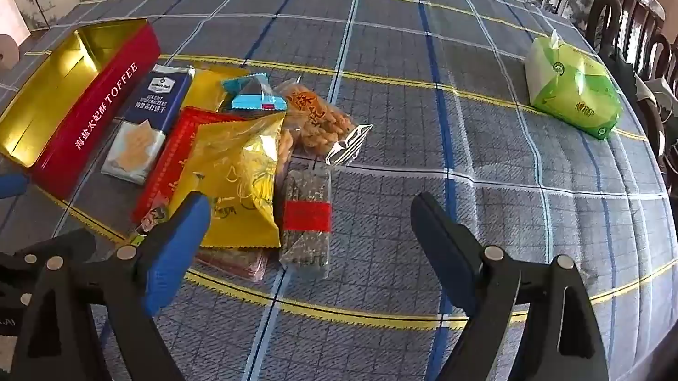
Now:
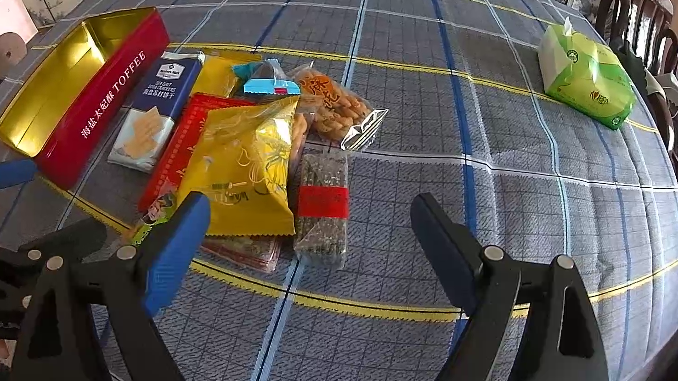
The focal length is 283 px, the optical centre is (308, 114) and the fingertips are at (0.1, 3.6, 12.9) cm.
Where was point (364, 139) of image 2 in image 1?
[349, 154]
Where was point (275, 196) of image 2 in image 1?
[261, 211]
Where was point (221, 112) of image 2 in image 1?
[210, 127]
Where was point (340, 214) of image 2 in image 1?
[323, 228]
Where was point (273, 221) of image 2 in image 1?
[259, 235]
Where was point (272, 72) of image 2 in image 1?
[259, 88]
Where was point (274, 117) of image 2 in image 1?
[261, 134]
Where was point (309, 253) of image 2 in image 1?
[294, 264]
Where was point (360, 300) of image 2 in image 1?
[344, 308]
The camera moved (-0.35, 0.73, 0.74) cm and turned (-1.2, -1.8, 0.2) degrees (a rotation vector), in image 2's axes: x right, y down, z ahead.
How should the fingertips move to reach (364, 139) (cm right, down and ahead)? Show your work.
Same point in image 1: (349, 154)
Lens distortion: small
Corrected for the turn = (349, 154) rotated by (1.2, 1.8, -0.2) degrees = (358, 148)
Parallax in y = 148 − 139 = 9 px, too small to triangulate
Depth by eye ≈ 19.8 cm
Right of the camera = (x − centre x) × depth ÷ focal length = (364 − 308) × 19.8 ÷ 283 = 3.9 cm
Down from the camera = (y − centre y) × depth ÷ focal length = (139 − 114) × 19.8 ÷ 283 = 1.7 cm
Offset = (right, down, depth) − fingertips = (3.9, 1.7, 19.8) − (0.1, 3.6, 12.9) = (3.8, -1.9, 6.9) cm
Would the fingertips close on that exact spot? no
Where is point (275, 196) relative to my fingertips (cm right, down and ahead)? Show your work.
Same point in image 1: (261, 211)
Lens distortion: small
Corrected for the turn = (261, 211) rotated by (1.2, 1.8, -0.2) degrees = (271, 204)
Parallax in y = 204 − 196 = 8 px, too small to triangulate
Depth by eye ≈ 13.6 cm
Right of the camera ≈ -1.6 cm
Down from the camera ≈ 4.1 cm
Offset = (right, down, depth) − fingertips = (-1.6, 4.1, 13.6) − (0.1, 3.6, 12.9) = (-1.7, 0.5, 0.7) cm
Would the fingertips close on that exact spot? maybe
